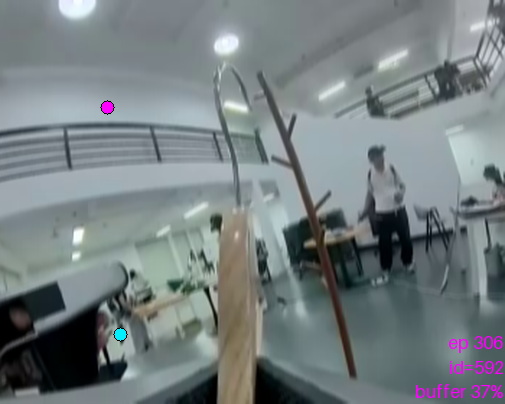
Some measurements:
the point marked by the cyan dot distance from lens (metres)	3.04
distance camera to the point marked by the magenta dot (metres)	3.75
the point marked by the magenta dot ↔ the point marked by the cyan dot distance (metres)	4.30
